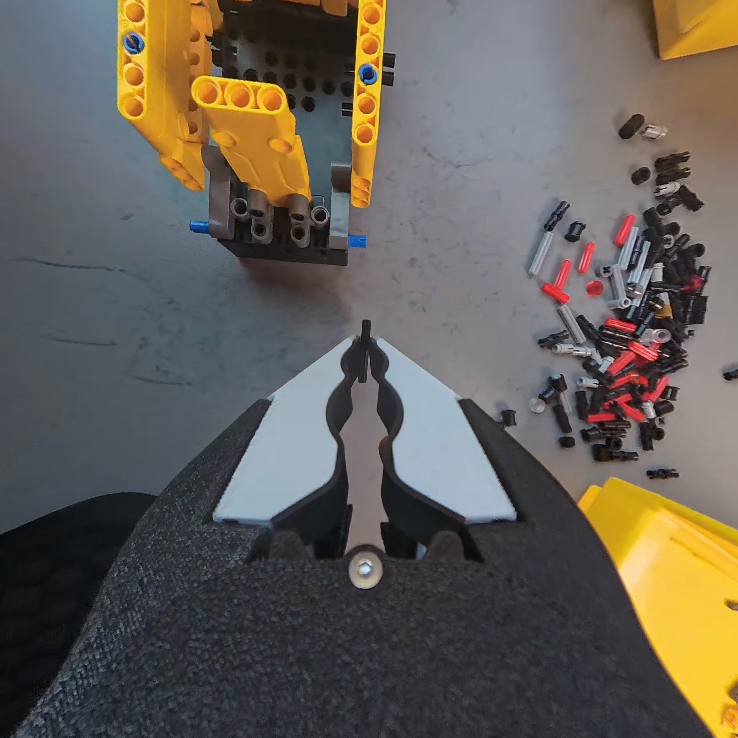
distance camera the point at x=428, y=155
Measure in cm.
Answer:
approx. 16.1 cm
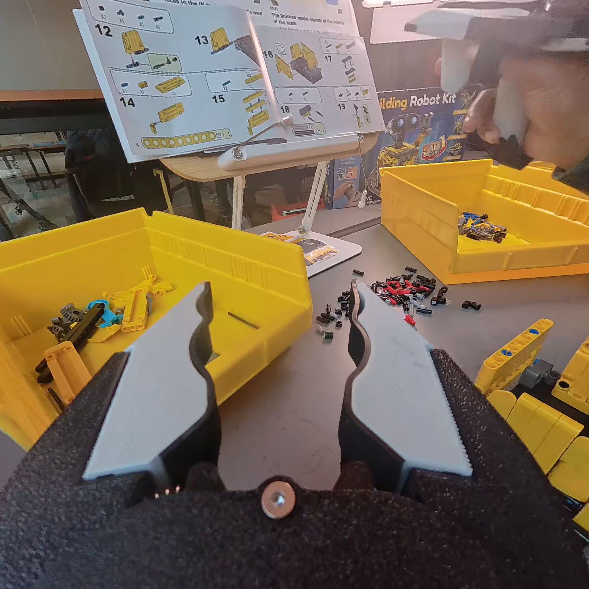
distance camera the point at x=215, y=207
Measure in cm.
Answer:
approx. 222.6 cm
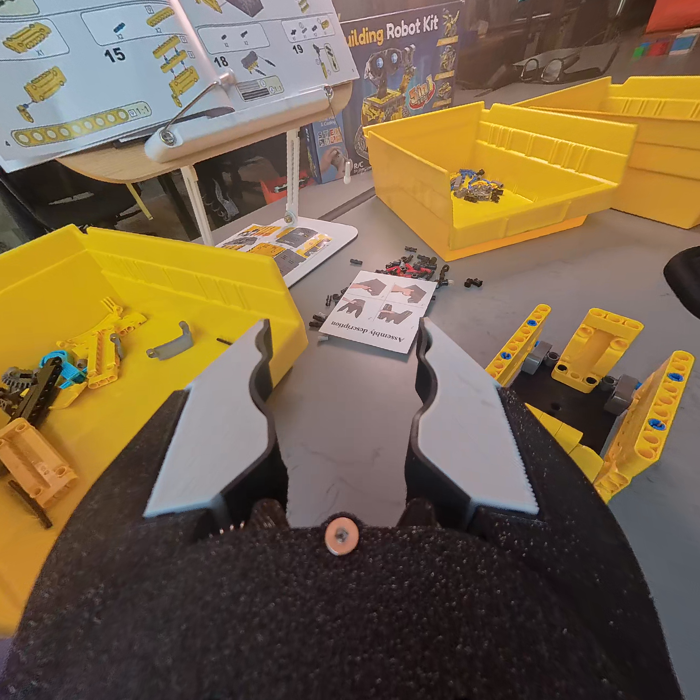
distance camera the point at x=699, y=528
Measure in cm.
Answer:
approx. 15.4 cm
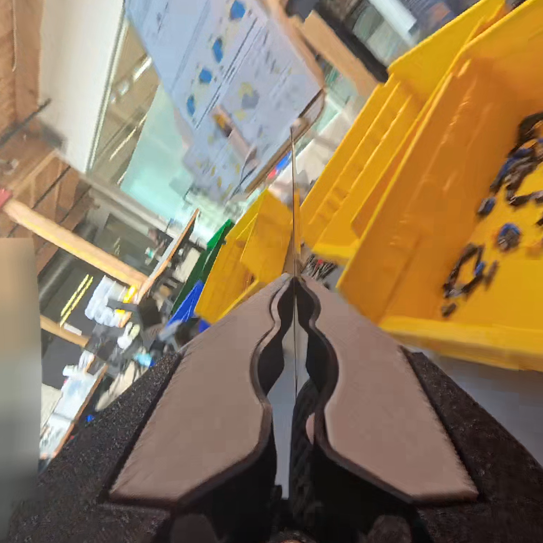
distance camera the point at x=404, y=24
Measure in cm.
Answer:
approx. 372.2 cm
